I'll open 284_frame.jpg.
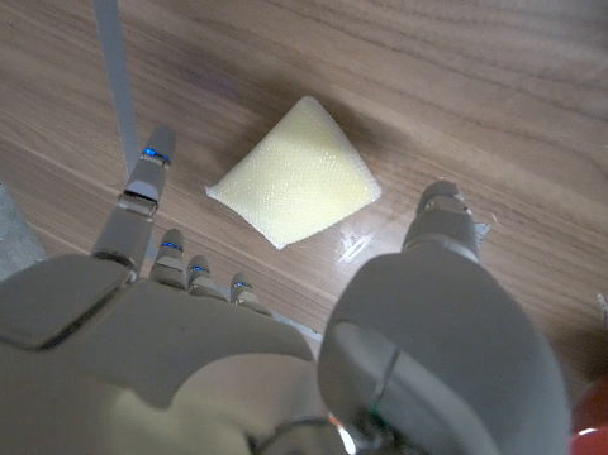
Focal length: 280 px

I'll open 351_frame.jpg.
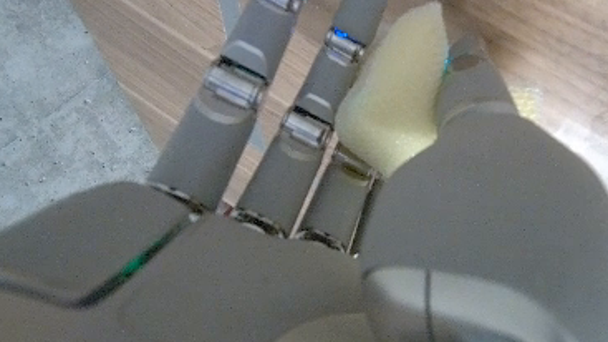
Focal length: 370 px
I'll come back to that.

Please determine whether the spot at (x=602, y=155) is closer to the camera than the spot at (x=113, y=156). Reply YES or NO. YES
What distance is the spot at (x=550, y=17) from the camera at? Approx. 0.119 meters
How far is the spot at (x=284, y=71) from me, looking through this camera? Approx. 0.258 meters
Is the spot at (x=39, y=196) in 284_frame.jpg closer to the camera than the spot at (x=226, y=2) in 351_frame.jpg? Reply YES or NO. NO
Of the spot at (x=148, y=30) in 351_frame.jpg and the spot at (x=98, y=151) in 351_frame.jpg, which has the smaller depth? The spot at (x=148, y=30) in 351_frame.jpg
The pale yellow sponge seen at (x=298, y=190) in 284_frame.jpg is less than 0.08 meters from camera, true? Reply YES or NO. NO
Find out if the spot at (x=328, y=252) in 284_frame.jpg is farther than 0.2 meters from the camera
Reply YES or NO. YES
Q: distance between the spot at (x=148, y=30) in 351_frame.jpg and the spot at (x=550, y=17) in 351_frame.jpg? Approx. 0.317 meters
